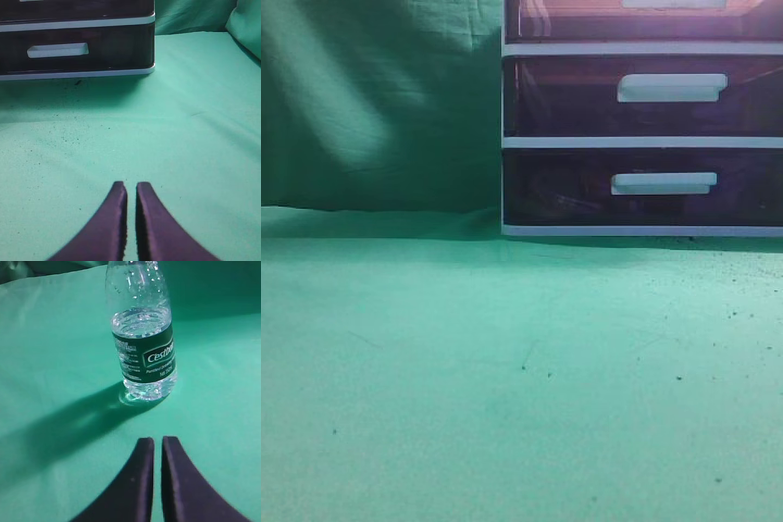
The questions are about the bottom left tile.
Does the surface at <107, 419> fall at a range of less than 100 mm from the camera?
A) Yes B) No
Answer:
B
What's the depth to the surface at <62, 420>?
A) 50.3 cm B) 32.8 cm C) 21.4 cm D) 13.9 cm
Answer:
B
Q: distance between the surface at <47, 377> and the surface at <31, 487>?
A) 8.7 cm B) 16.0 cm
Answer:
B
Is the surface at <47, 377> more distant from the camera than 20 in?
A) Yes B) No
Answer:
B
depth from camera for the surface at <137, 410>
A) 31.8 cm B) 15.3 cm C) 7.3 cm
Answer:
A
